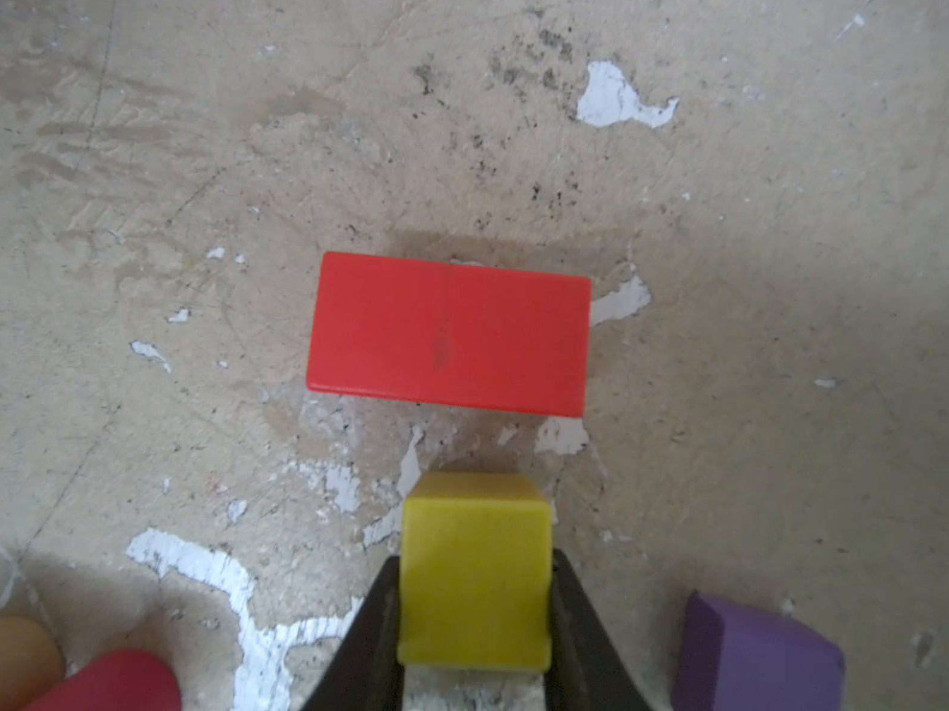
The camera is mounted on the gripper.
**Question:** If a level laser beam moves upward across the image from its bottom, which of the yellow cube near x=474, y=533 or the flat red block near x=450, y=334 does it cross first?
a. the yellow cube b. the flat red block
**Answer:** a. the yellow cube

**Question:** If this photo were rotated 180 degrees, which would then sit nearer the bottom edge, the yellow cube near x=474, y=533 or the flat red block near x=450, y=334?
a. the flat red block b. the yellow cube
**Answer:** a. the flat red block

